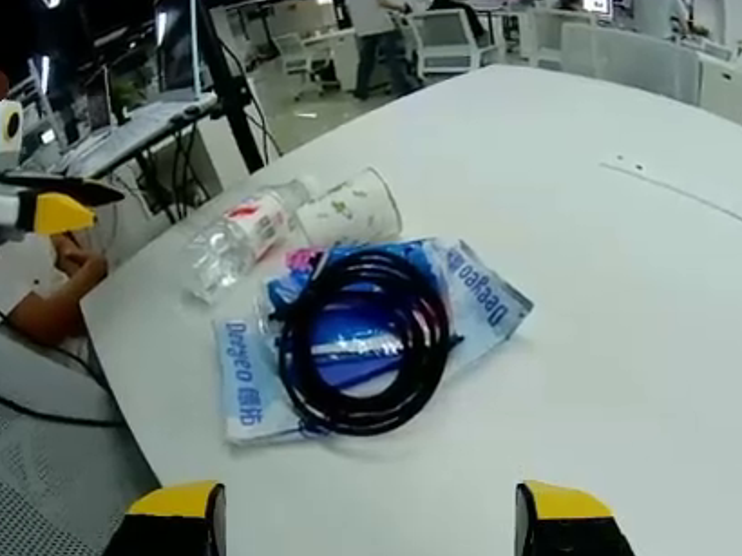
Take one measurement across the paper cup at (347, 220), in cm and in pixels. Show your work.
Actual size ≈ 8.0 cm
Opposite edges: (308, 240), (392, 198)
Size in the image = √((392 − 308)² + (240 − 198)²) = 94 px
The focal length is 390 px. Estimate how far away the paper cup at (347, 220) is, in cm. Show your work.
Depth = focal length × actual size / size in the image = 390 × 8.0 / 94 = 33.2 cm
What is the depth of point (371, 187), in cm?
31.5
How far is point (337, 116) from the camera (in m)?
3.19
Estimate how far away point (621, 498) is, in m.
0.16
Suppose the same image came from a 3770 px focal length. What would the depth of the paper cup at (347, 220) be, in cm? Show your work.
Depth = focal length × actual size / size in the image = 3770 × 8.0 / 94 = 320.9 cm
